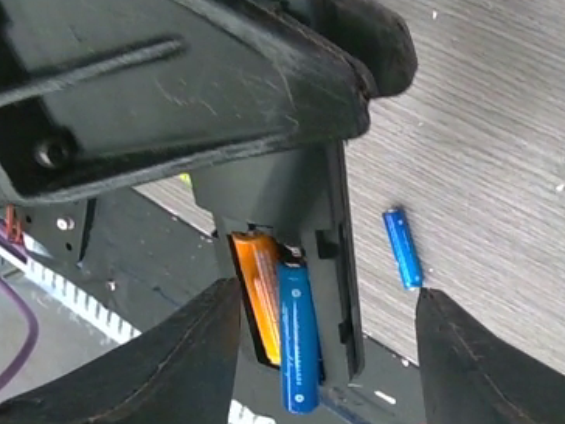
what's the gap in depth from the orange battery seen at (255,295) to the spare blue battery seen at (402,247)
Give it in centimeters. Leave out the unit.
14.3

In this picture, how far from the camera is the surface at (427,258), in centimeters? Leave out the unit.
30.5

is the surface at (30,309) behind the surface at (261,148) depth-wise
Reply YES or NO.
YES

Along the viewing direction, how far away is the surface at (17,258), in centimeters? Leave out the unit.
48.4

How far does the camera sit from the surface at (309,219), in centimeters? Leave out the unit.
13.6

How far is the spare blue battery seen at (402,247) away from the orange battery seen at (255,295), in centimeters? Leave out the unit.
15.8

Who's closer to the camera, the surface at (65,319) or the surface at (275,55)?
surface at (275,55)

